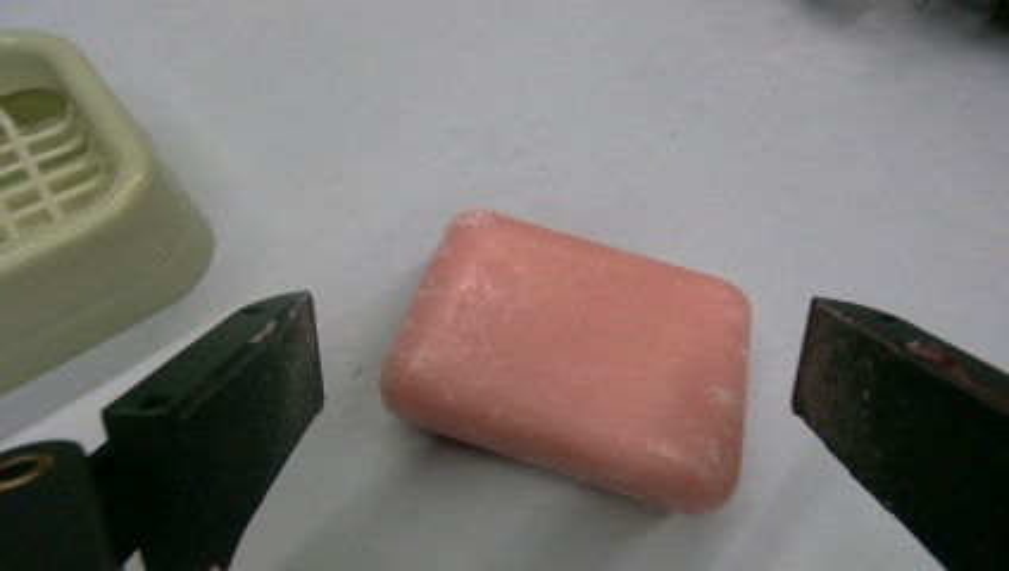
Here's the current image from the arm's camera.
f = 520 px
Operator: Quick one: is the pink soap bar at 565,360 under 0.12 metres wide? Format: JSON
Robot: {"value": true}
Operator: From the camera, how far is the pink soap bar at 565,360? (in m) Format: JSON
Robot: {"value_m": 0.108}
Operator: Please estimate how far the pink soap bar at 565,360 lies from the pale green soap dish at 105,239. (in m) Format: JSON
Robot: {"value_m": 0.107}
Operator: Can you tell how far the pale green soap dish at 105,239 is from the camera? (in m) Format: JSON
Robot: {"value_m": 0.116}
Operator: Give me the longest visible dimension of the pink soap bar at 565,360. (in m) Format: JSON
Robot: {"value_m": 0.074}
